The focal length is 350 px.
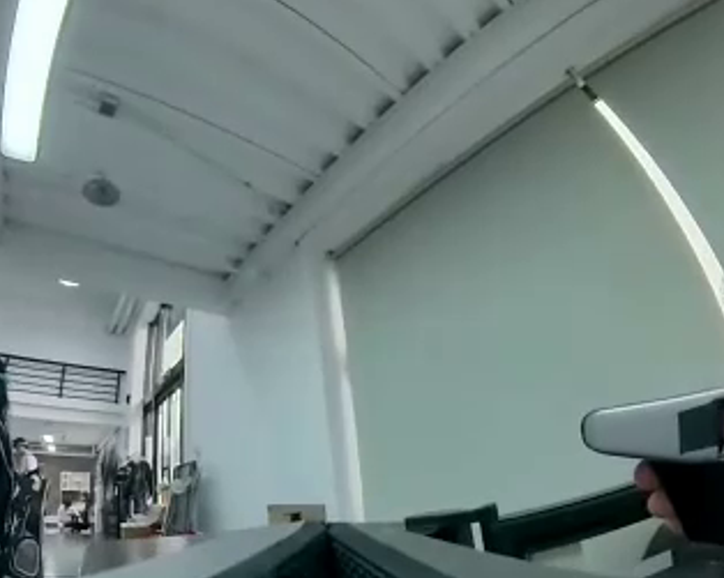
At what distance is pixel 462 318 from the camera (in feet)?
5.259

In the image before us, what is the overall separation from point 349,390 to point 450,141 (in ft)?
4.745

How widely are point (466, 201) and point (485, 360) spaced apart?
81.6 cm

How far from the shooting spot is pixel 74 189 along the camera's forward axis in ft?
5.838

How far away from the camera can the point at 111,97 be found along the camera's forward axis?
4.660 feet

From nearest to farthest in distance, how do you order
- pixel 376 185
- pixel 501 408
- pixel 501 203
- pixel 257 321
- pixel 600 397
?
pixel 600 397
pixel 501 408
pixel 501 203
pixel 376 185
pixel 257 321

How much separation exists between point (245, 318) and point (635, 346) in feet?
8.098

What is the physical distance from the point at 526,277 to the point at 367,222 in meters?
1.060

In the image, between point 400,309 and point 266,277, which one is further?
point 266,277

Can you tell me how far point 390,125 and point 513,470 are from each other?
1.753 metres

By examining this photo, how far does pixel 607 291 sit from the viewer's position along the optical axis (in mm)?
1214

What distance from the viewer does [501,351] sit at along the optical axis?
142.6 centimetres

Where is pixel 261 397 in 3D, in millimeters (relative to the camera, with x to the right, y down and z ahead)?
(-675, 725, 2200)

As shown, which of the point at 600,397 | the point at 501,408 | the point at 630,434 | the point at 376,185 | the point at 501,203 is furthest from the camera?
the point at 376,185

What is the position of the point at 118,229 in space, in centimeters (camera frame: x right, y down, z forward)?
(-170.2, -49.1, 215.8)

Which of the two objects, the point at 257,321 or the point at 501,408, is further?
the point at 257,321

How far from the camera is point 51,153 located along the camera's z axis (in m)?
1.522

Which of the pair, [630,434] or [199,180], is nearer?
[630,434]

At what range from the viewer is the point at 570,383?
3.928ft

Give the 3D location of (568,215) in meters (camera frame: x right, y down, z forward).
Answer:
(0.864, -0.330, 1.402)

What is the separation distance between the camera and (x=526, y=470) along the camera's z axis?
1181mm

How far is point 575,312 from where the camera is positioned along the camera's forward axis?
4.178ft

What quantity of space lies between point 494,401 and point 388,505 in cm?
73.7
